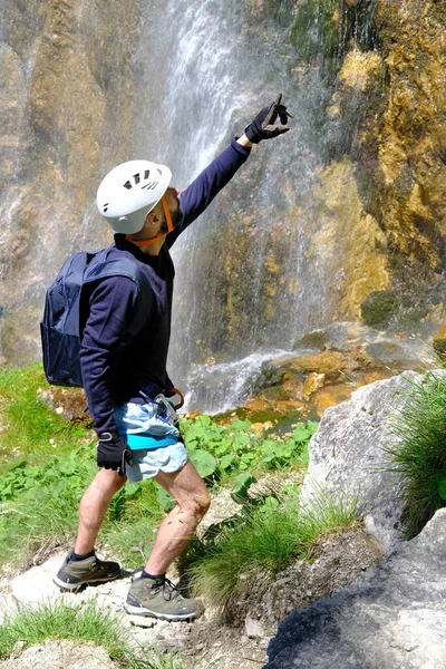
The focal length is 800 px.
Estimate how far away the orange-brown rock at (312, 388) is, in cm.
847.3
